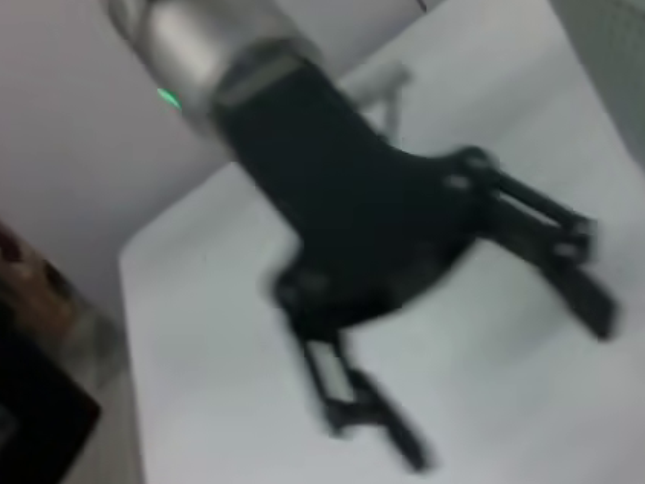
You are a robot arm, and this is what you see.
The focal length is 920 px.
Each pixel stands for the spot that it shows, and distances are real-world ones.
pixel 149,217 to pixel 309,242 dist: 0.523 m.
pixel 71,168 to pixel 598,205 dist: 0.491 m.
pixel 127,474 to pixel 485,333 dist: 1.599 m.
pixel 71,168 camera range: 0.809 m.
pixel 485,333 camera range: 0.457 m.
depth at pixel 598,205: 0.474 m.
